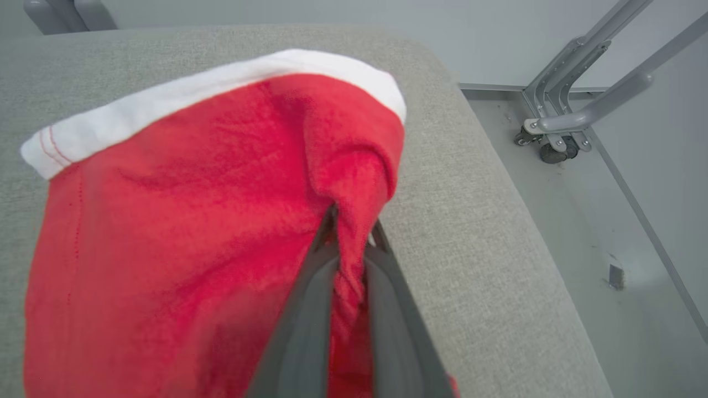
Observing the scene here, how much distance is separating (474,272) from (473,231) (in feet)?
0.09

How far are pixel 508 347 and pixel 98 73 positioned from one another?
305mm

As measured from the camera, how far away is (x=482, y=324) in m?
0.15

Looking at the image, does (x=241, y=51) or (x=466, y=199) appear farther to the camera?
(x=241, y=51)

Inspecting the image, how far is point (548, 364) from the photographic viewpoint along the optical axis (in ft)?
0.49

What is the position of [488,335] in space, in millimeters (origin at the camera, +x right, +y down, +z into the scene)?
(75, 78, 148)

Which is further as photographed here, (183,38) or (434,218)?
(183,38)

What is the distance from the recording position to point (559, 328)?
0.16 metres

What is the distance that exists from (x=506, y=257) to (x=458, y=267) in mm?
39

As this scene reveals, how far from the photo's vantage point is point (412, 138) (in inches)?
7.75

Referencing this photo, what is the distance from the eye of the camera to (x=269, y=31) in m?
0.23

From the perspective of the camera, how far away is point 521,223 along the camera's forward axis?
192 millimetres

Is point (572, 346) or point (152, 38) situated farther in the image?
point (152, 38)

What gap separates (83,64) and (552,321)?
0.35 meters

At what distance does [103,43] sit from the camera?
18.7 centimetres

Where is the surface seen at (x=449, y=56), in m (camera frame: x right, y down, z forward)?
(0.213, -0.308, 0.592)

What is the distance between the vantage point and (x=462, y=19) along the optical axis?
51.5 centimetres

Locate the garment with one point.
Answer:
(183, 221)
